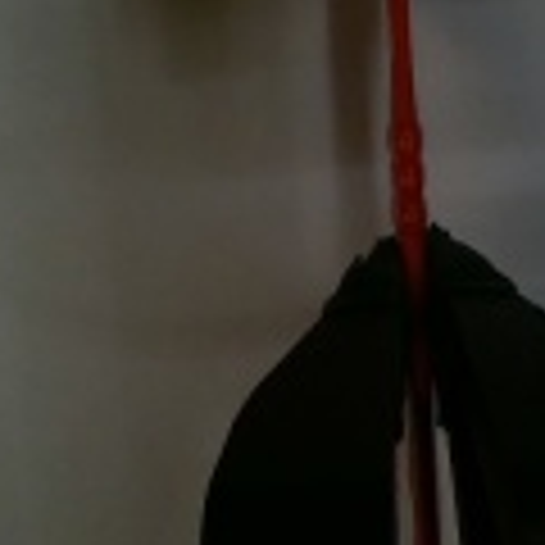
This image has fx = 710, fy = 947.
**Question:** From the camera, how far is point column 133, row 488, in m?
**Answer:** 0.184 metres.

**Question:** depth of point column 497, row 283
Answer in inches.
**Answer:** 4.4 inches.

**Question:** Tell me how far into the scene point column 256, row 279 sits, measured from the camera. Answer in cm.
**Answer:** 16.8 centimetres.

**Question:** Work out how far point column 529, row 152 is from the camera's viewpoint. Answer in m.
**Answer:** 0.149 metres.

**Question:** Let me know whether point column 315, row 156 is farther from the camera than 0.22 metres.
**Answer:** No.

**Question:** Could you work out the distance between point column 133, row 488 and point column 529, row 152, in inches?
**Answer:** 4.4 inches.

